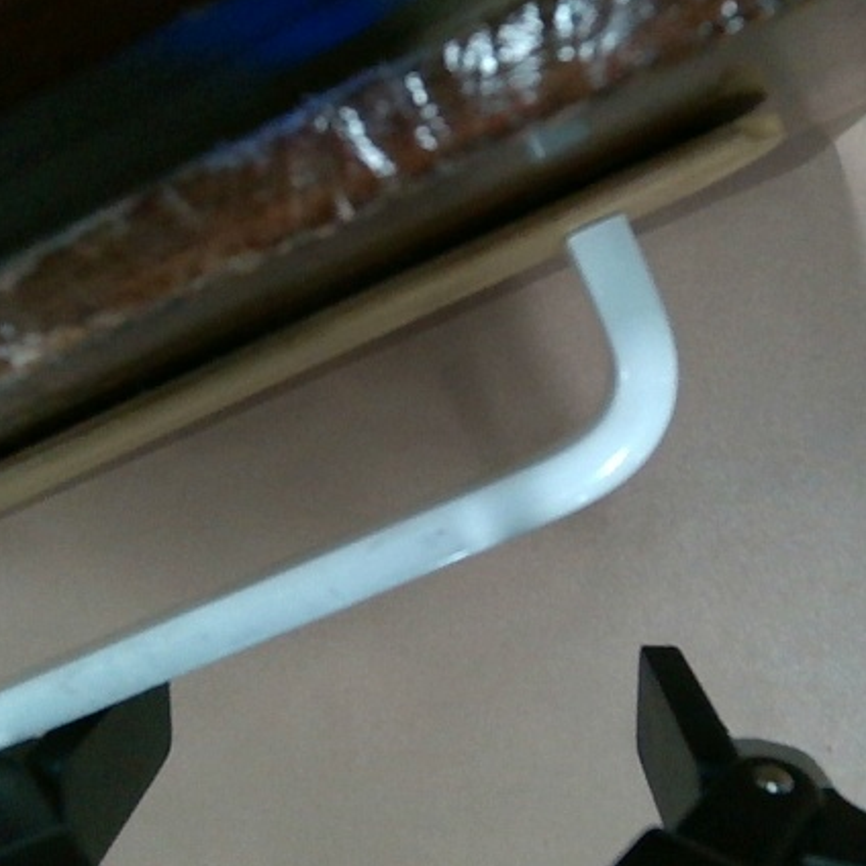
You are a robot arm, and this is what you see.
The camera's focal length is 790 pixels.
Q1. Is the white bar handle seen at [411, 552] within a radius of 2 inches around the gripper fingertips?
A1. nope

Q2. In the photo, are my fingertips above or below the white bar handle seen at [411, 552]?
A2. below

